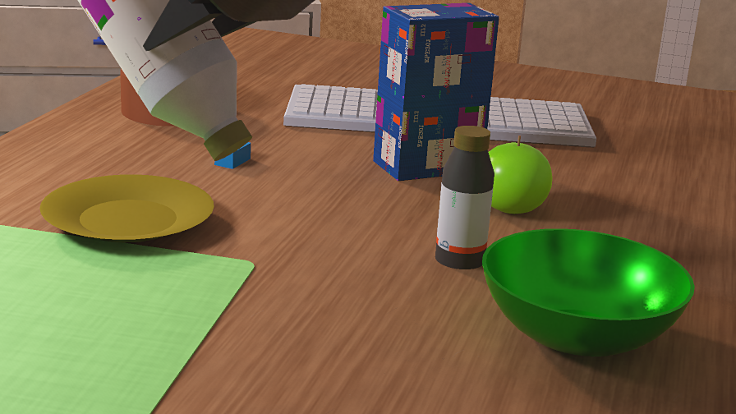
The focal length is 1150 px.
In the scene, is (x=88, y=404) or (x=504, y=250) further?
(x=504, y=250)

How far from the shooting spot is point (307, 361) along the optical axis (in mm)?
829

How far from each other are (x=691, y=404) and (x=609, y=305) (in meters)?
0.136

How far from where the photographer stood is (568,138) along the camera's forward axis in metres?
1.310

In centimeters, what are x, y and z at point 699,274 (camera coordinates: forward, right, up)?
(100.9, 29.1, -6.0)

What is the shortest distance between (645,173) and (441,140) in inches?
9.29

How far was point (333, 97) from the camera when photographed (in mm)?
1379

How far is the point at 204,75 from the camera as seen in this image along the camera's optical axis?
738 mm

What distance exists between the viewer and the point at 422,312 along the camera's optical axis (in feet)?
2.989

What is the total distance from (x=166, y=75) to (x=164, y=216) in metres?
0.327

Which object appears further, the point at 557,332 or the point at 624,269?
the point at 624,269

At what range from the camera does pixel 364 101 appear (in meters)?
1.372

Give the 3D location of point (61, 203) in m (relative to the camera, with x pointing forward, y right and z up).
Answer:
(1.036, -0.277, 0.003)

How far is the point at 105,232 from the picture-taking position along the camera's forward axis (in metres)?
1.004

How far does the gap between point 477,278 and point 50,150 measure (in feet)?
1.624

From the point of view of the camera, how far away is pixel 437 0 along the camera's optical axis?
2.686 meters
